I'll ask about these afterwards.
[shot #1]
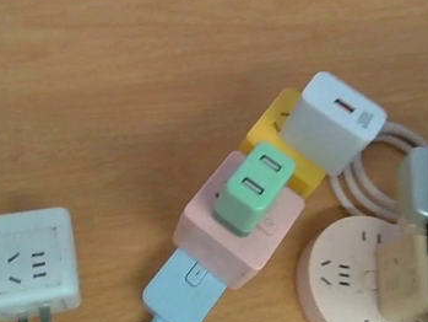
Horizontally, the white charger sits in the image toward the right.
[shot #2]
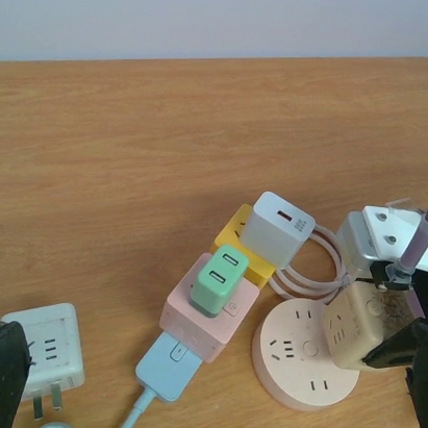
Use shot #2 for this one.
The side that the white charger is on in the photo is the left.
